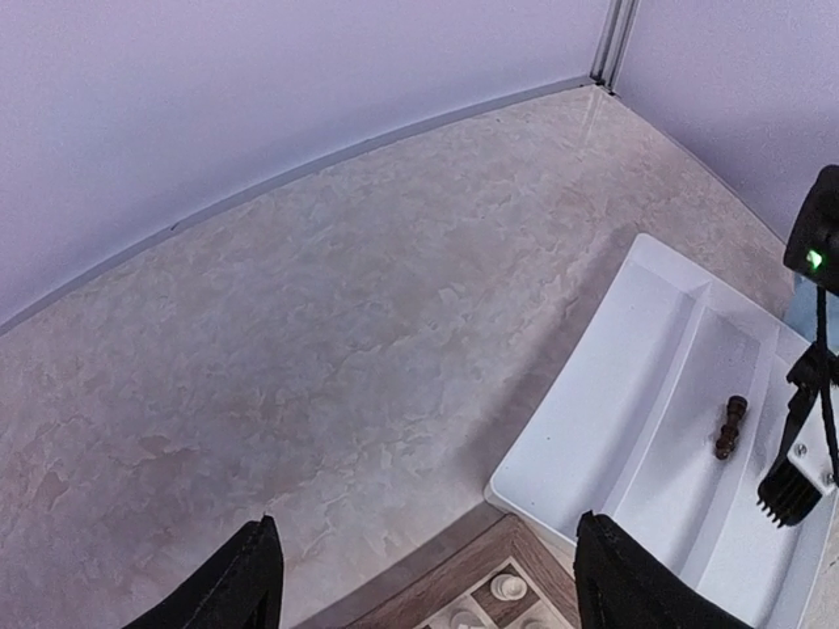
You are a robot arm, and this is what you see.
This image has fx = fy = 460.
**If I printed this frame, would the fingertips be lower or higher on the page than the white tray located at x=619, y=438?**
lower

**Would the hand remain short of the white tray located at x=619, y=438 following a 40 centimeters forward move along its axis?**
no

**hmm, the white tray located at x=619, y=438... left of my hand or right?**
right

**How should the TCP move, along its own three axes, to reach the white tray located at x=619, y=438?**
14.5 centimeters to the right, then 13.1 centimeters down, then 17.7 centimeters forward

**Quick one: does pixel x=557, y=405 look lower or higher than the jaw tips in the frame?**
higher

